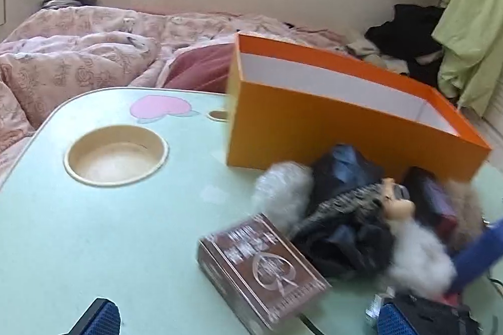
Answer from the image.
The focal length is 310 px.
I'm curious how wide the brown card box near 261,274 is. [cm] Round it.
4 cm
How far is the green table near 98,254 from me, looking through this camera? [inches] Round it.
6 in
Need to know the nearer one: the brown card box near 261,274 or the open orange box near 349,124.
the brown card box
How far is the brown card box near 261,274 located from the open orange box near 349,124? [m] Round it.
0.12 m
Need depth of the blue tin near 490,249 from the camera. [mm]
135 mm
